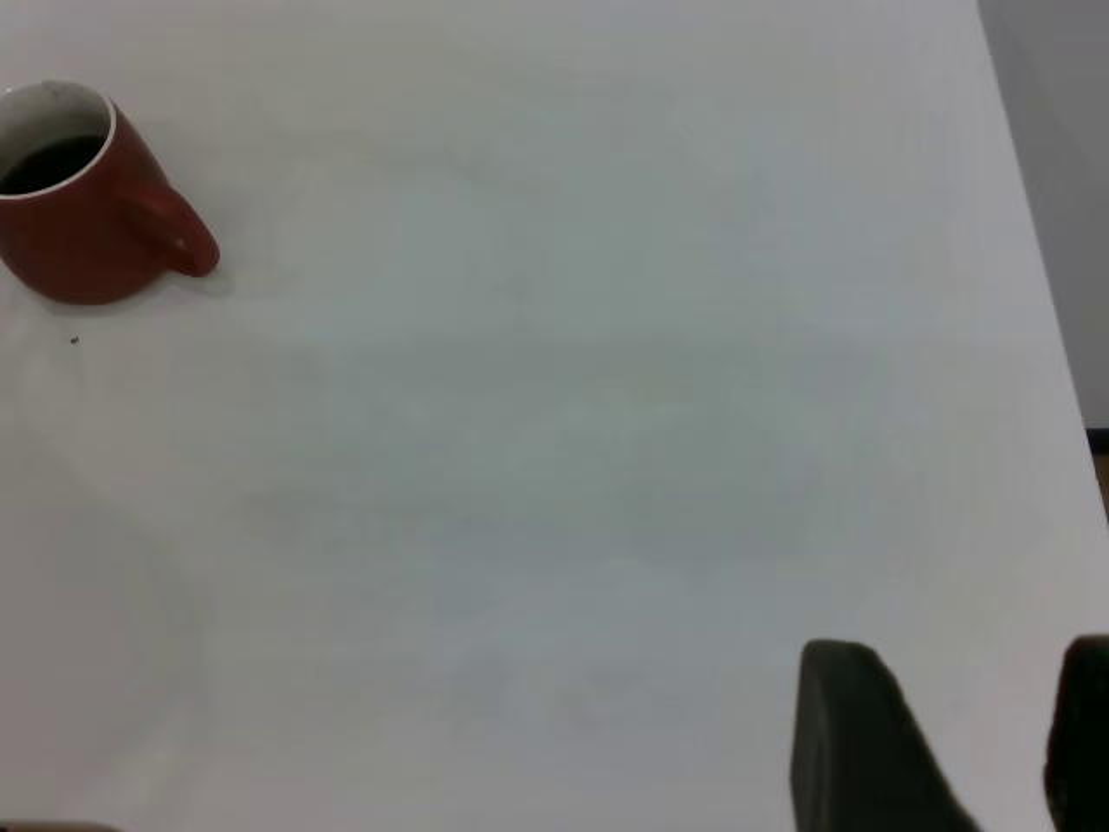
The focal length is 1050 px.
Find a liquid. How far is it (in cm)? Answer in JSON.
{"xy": [56, 163], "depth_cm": 55.6}
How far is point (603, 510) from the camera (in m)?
0.517
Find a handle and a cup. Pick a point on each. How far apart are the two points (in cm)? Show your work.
Handle: pixel (194, 255), depth ≈ 55.7 cm
Cup: pixel (94, 221), depth ≈ 52.9 cm
Offset in the image plane ≈ 4.2 cm
Depth offset = 55.7 − 52.9 = 2.8 cm
Total distance = √(offset in the image plane² + depth offset²) = √(4.2² + 2.8²) = 5.0 cm
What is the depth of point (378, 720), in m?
0.469
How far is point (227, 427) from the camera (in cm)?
54.3
